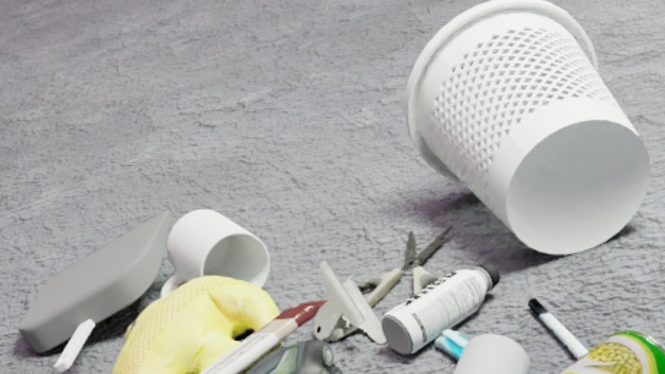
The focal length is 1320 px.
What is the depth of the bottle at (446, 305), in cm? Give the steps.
Edges: (385, 344), (495, 271)
Actual size ≈ 11.4 cm
Size in pixels = √((495 - 385)² + (344 - 271)²) = 132 px
Depth = focal length · actual size / size in pixels = 1320 · 11.4 / 132 = 114.0 cm
